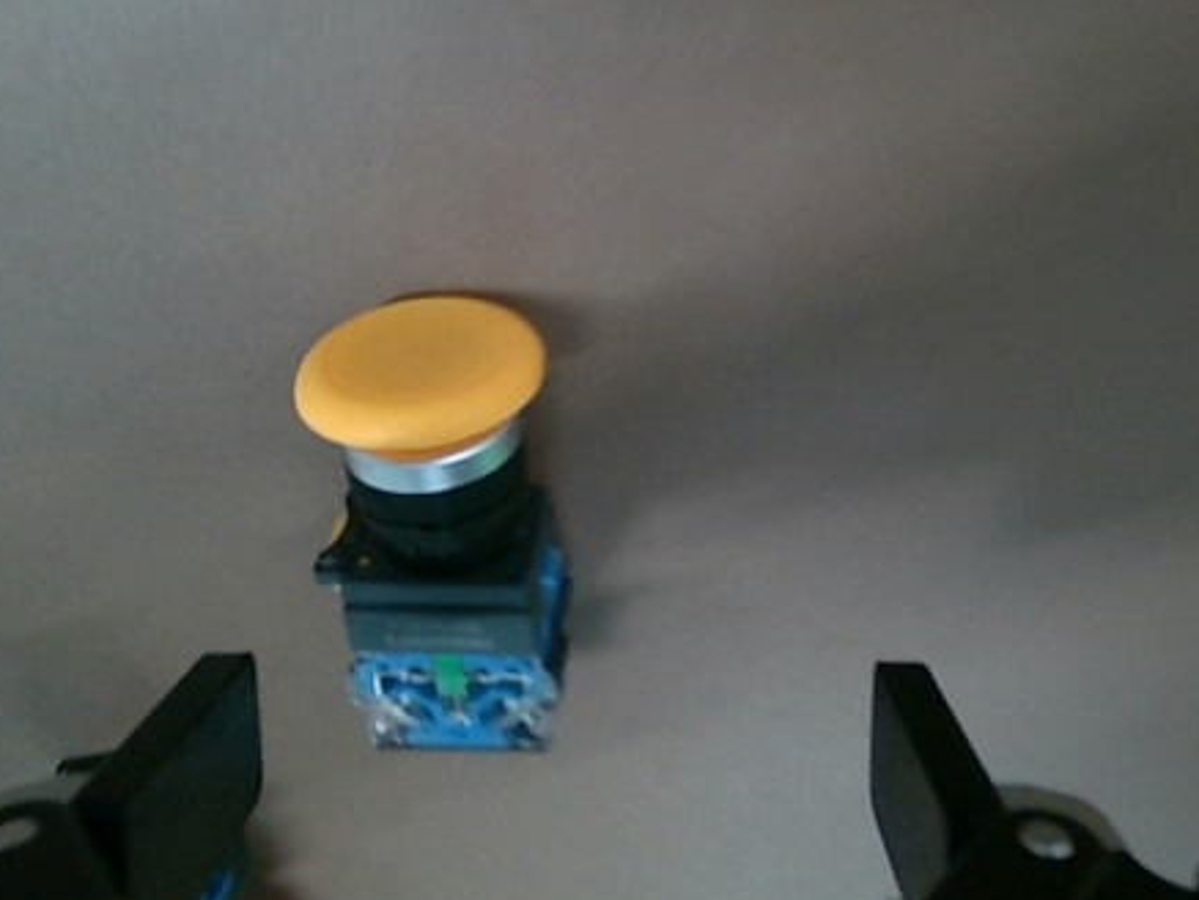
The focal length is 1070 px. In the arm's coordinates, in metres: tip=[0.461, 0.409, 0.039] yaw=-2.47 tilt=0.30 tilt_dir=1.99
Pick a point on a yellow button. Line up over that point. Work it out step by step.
Yellow button: pixel (429, 374)
Going straight down, the gripper lands at: (602, 536)
Offset right in the image: about -0.024 m
Offset up in the image: about 0.044 m
Image right, in the arm's axes = (cos(yaw), sin(yaw)) = (cos(-2.47), sin(-2.47)) = (-0.783, -0.622)
Image up, in the arm's axes = (-sin(yaw), cos(yaw)) = (0.622, -0.783)
Move = offset right * image right + offset up * image up = -0.024 * (-0.783, -0.622) + 0.044 * (0.622, -0.783) = (0.046, -0.020) m
New position = tip + move = (0.461, 0.409) + (0.046, -0.020) = (0.507, 0.389) m
Distance to move = sqrt(0.046^2 + (-0.020)^2) = 0.050 m
Lined up before moving (within 0.02 m)? 0.050 >= 0.02, so no
